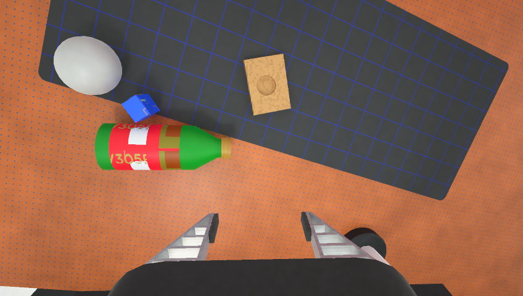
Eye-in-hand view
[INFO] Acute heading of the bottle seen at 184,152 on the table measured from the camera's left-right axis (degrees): 3°
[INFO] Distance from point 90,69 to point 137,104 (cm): 5.7 centimetres
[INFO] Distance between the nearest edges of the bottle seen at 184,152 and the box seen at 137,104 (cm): 0.5 centimetres
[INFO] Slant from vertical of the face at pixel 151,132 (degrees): 40°
